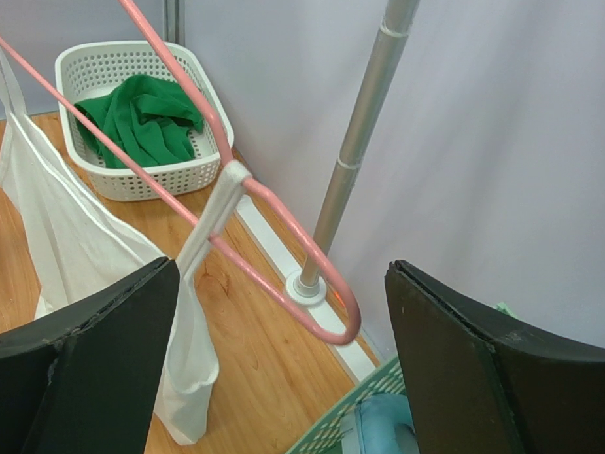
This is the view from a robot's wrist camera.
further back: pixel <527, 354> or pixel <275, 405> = pixel <275, 405>
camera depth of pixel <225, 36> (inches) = 27
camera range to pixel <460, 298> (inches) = 4
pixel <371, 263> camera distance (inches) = 21
